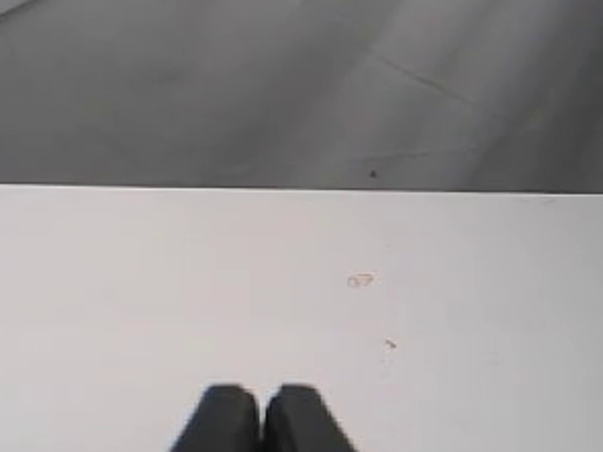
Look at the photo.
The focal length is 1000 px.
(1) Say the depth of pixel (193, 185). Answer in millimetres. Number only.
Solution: 1017
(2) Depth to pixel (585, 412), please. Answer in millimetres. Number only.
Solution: 485
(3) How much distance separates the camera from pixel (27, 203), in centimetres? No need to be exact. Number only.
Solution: 68
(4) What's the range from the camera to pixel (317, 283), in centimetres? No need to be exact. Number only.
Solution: 59
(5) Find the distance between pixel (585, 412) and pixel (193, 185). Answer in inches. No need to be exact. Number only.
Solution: 24
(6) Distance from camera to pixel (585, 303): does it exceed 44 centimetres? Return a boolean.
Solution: True
